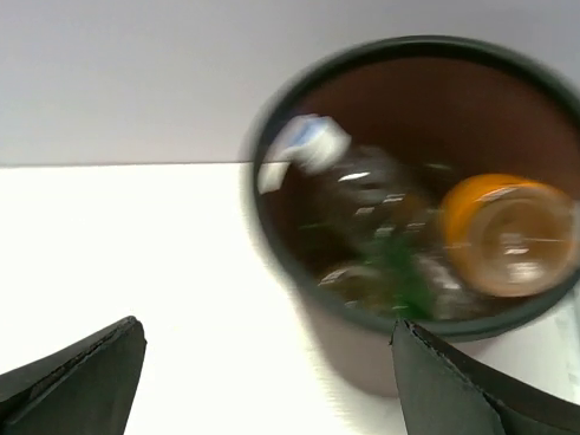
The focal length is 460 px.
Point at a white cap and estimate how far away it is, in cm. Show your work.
Position in the image: (317, 142)
Edge pixels: (290, 121), (333, 164)
Size in pixels = √((333 - 290)² + (164 - 121)²) = 61 px
Real size ≈ 3.9 cm
Distance from the camera = focal length × real size / size in pixels = 460 × 3.9 / 61 = 29.4 cm
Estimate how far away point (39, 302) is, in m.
0.532
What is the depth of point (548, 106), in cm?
26.7
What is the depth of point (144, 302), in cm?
51.3
